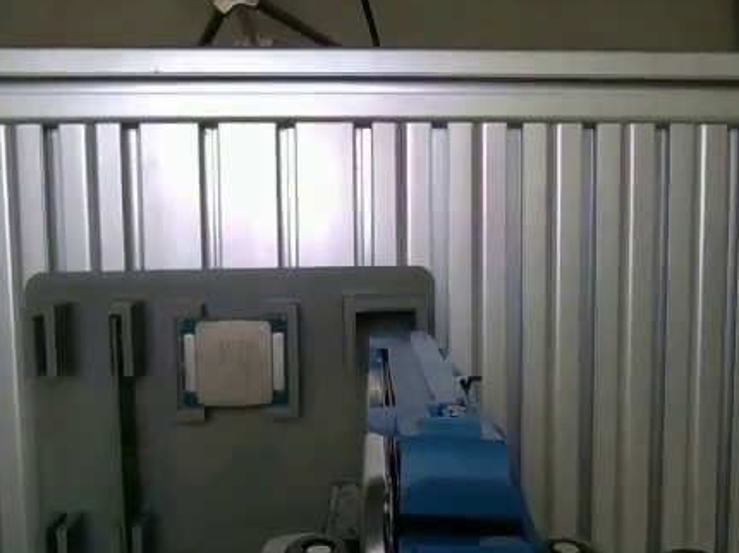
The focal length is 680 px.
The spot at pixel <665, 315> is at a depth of 36.6 centimeters.
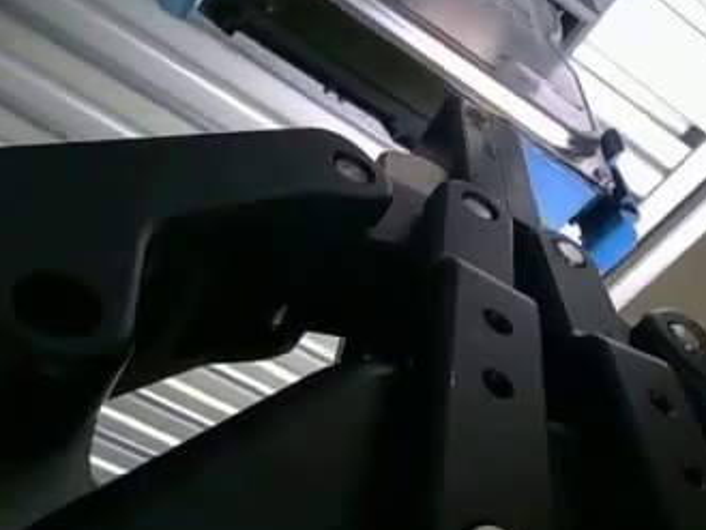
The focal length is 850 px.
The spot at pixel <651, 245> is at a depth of 38.0 centimeters.
